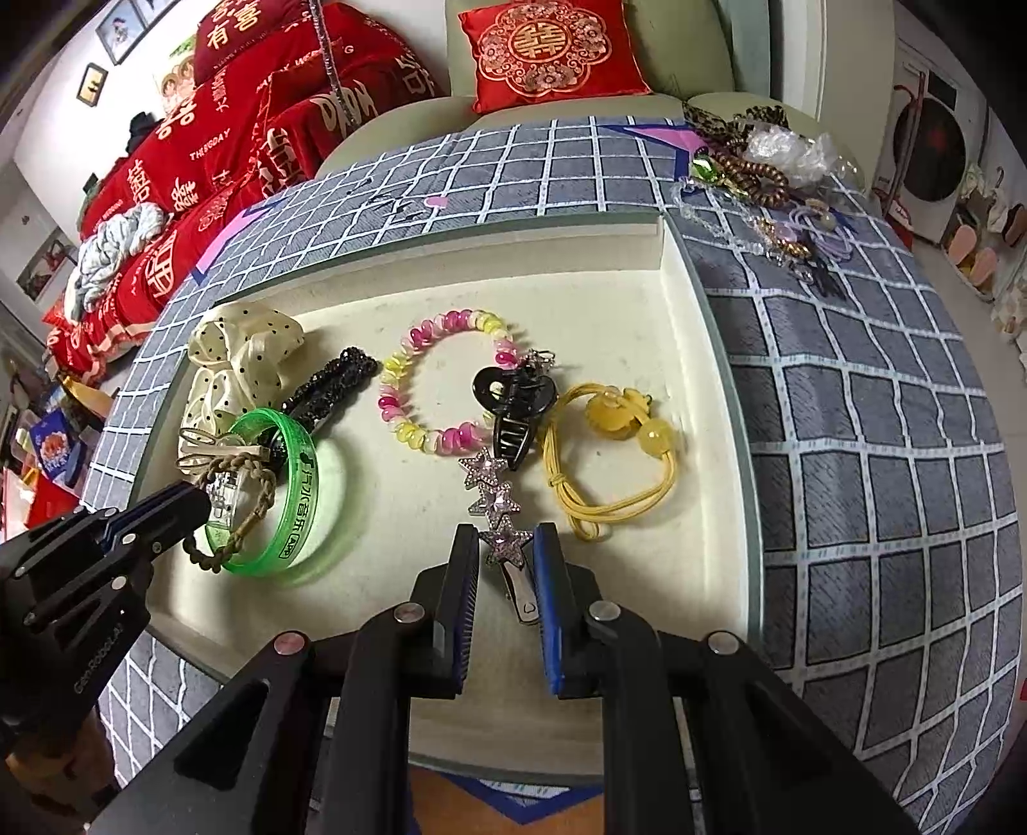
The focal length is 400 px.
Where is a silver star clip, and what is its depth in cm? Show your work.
Position in the image: (504, 540)
Endpoints: (498, 561), (509, 519)
Size in the image = sqrt((509 - 498)^2 + (561 - 519)^2) = 43 px
Actual size ≈ 1.5 cm
Distance = focal length * actual size / size in the image = 400 * 1.5 / 43 = 14.0 cm
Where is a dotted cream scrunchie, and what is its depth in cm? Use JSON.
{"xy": [241, 343], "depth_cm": 17.3}
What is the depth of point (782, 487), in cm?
12.0
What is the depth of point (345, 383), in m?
0.177
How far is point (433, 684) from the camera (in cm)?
6.6
